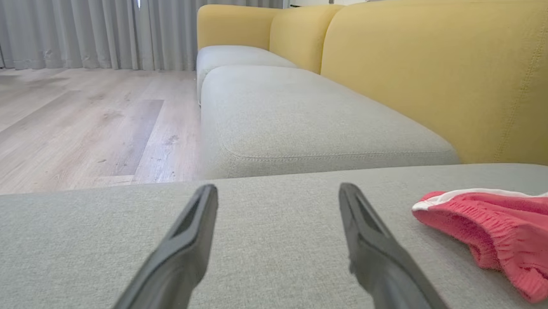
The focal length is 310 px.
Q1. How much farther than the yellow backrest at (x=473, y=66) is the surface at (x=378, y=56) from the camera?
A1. 393 mm

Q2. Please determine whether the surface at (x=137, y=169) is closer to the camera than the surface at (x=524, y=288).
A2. no

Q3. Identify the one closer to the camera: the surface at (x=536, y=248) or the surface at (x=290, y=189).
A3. the surface at (x=536, y=248)

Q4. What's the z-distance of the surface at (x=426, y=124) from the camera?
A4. 854 mm

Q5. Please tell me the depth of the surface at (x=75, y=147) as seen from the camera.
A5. 1399 mm

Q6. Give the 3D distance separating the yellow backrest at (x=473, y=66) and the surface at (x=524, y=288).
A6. 649 mm

